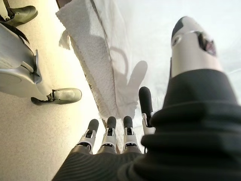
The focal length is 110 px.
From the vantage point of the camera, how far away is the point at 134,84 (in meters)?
0.210

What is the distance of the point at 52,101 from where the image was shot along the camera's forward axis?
46.1 centimetres

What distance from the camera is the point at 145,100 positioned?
115 millimetres

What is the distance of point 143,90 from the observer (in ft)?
0.380

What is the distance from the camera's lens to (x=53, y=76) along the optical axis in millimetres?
474

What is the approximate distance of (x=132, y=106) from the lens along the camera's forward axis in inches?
8.58

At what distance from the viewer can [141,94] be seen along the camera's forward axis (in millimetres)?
117

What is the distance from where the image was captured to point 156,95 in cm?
20.0
